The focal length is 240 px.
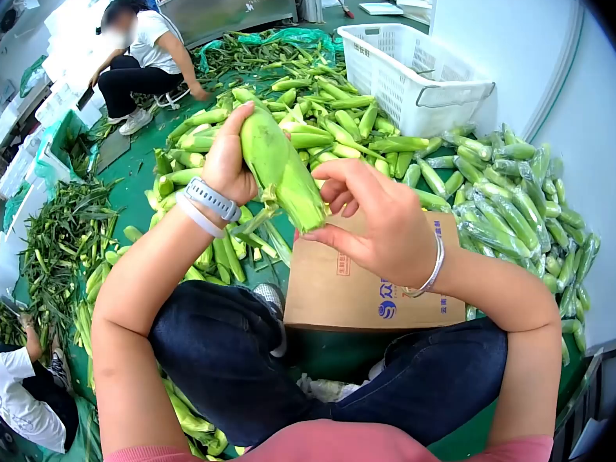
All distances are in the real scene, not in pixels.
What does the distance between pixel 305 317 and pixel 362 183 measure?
405mm

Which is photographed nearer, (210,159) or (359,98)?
(210,159)

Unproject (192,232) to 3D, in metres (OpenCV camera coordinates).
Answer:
(-0.110, 0.001, 0.213)

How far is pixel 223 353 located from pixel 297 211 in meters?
0.213

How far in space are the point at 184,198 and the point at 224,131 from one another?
0.263ft

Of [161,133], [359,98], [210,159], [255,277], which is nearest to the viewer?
[210,159]

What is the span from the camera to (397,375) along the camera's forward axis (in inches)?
12.57

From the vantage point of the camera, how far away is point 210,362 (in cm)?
24.9

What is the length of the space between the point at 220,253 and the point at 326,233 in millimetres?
630

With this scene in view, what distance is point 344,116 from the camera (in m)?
0.923

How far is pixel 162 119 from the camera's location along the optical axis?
49.56 inches

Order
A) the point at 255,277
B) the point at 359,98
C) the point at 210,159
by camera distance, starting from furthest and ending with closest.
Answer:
the point at 359,98, the point at 255,277, the point at 210,159

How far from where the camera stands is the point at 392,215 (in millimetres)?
156

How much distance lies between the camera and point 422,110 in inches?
30.60

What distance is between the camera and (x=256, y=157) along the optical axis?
21.1 centimetres

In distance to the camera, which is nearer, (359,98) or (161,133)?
(359,98)

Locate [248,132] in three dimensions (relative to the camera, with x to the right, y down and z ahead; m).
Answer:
(-0.059, -0.101, 0.225)

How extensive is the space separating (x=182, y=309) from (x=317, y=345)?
492mm

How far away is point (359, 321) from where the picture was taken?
0.488 metres

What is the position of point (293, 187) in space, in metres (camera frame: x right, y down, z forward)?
(-0.012, -0.034, 0.189)

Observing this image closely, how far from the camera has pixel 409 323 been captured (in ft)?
1.576

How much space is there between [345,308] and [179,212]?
1.299 ft
